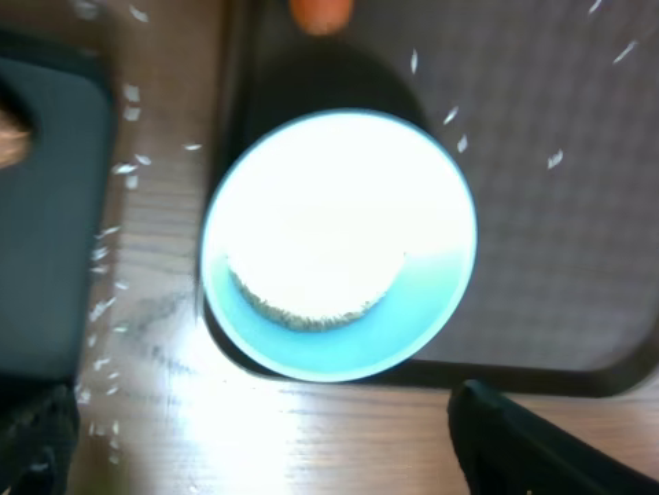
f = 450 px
Q1. The brown tray located at [567, 325] would linger in the frame longest under a pan in which direction, right or left?
A1. Right.

Q2. After mirroring the image left-to-right, is the brown tray located at [567, 325] on the right or left side?
A2. Left.

